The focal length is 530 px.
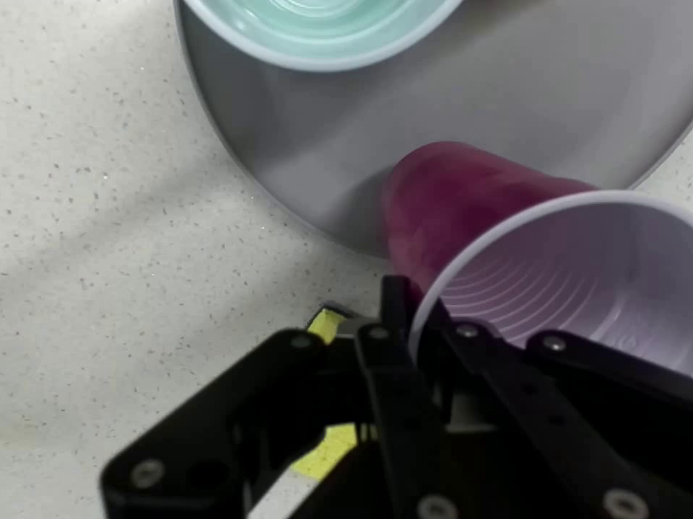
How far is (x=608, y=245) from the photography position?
0.618 feet

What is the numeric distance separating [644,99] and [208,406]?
273mm

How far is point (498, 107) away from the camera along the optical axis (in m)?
0.274

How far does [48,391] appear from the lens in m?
0.316

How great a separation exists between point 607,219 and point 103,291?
25.4 cm

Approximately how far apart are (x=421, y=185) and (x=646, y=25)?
15.9 cm

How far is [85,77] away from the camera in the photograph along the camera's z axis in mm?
248

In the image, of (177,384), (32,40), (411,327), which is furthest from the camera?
(177,384)

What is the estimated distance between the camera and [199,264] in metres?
0.294

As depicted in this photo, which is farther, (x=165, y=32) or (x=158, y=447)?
(x=165, y=32)

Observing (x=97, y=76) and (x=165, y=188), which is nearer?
(x=97, y=76)

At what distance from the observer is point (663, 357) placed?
0.568 ft

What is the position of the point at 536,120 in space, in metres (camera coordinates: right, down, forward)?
(0.097, -0.072, 0.279)

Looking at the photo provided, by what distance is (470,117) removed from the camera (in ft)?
0.902

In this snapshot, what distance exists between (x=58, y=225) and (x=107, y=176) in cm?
4.0

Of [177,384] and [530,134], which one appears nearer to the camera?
[530,134]

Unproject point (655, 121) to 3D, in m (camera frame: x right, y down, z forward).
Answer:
(0.156, -0.070, 0.280)

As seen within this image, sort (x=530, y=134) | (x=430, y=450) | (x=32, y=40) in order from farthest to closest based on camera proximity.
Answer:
1. (x=530, y=134)
2. (x=32, y=40)
3. (x=430, y=450)

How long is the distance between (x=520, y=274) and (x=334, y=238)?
100mm

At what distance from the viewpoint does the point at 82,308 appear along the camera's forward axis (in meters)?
0.297

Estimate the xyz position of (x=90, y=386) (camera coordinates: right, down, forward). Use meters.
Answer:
(-0.159, 0.079, 0.318)

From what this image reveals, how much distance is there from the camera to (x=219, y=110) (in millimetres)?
253
